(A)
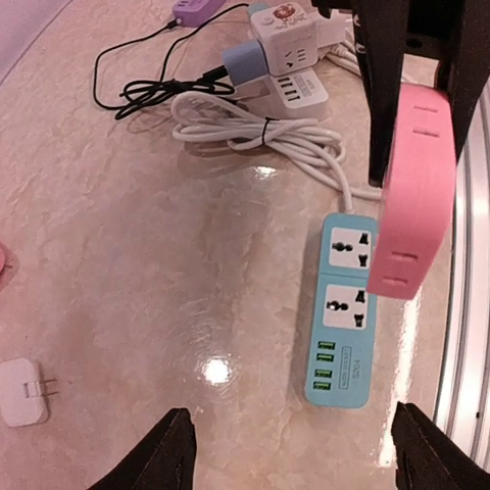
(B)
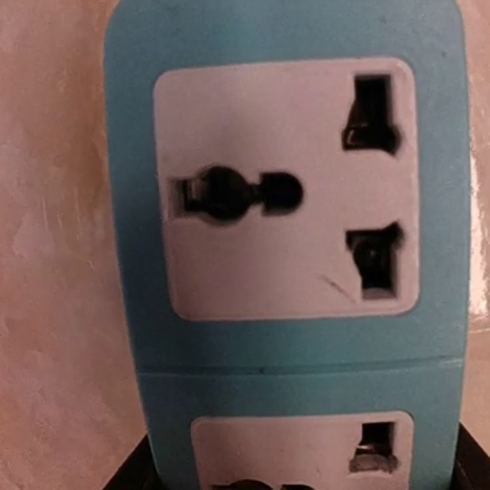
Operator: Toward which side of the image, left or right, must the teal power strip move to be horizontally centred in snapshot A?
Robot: Left
